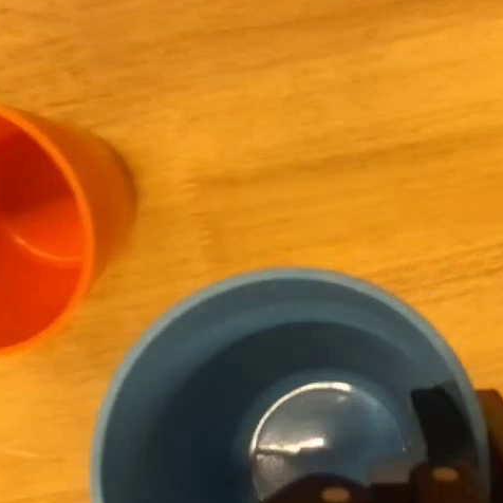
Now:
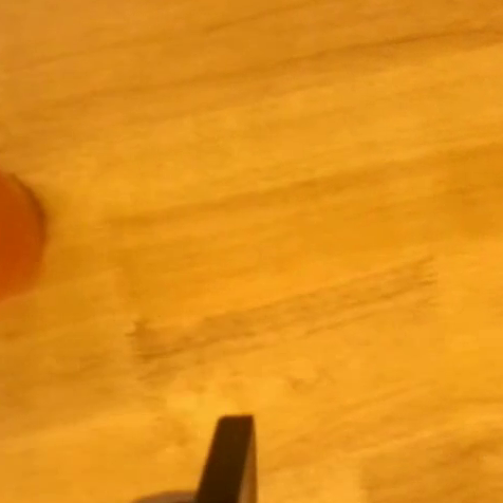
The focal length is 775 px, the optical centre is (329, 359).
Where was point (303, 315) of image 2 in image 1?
[398, 289]
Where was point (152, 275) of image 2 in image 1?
[240, 241]
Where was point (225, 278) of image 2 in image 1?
[317, 247]
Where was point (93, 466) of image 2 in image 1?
hidden
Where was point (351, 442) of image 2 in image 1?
hidden
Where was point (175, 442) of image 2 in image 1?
hidden
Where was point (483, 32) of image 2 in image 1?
out of view
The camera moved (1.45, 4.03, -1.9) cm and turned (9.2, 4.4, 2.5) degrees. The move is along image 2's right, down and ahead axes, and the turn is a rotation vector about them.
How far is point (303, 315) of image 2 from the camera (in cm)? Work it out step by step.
Match in image 1: (398, 289)
Lens distortion: small
Without the rotation = (398, 289) rotated by (-9.2, -4.4, -2.5) degrees = (338, 412)
Disparity in y = 412 − 315 = 97 px
Pixels from centre = 412 − 359 = 53 px
Depth = (focal length × move down − pixels from centre × move ahead) ÷ disparity = (775 × 4.03 − 53 × (-1.9)) ÷ 97 = (3123.25 − (-100.7)) ÷ 97 = 3223.95 ÷ 97 = 33.2 cm
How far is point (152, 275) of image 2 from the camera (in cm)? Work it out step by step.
Match in image 1: (240, 241)
Lens distortion: small
Without the rotation = (240, 241) rotated by (-9.2, -4.4, -2.5) degrees = (178, 371)
Disparity in y = 371 − 275 = 96 px
Pixels from centre = 371 − 359 = 12 px
Depth = (focal length × move down − pixels from centre × move ahead) ÷ disparity = (775 × 4.03 − 12 × (-1.9)) ÷ 96 = (3123.25 − (-22.8)) ÷ 96 = 3146.05 ÷ 96 = 32.8 cm
